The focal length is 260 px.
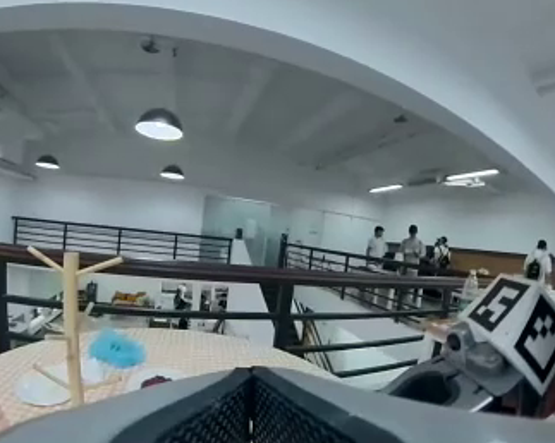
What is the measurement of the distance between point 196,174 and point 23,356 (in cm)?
610.5

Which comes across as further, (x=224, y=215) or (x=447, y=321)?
(x=224, y=215)

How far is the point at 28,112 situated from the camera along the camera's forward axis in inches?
147.07

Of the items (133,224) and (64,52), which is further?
(133,224)

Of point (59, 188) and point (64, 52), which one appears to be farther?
point (59, 188)

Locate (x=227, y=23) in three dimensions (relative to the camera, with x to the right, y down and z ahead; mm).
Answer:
(-222, -974, 1101)

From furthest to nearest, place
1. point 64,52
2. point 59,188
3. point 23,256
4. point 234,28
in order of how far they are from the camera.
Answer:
1. point 59,188
2. point 64,52
3. point 234,28
4. point 23,256

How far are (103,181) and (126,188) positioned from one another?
1.904ft

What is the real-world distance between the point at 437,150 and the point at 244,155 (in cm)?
450.7

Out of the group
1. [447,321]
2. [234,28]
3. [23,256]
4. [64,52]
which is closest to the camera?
[23,256]

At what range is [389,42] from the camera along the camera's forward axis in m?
1.484

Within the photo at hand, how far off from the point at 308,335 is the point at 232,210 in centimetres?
368.5

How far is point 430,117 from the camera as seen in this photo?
177.5 cm

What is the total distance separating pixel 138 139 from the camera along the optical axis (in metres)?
5.646

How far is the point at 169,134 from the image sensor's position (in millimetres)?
2697

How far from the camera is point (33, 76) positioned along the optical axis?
2.944 m

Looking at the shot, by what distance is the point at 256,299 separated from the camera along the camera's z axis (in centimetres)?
475.0

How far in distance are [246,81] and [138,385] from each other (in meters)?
4.413

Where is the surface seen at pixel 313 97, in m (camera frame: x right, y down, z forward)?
(0.642, -2.158, 4.327)

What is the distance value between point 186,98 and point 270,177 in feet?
10.140

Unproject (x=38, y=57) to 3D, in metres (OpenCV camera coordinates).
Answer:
(-3.394, -2.515, 2.584)

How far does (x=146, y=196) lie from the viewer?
601.2cm

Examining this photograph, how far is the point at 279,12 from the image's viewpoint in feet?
3.918
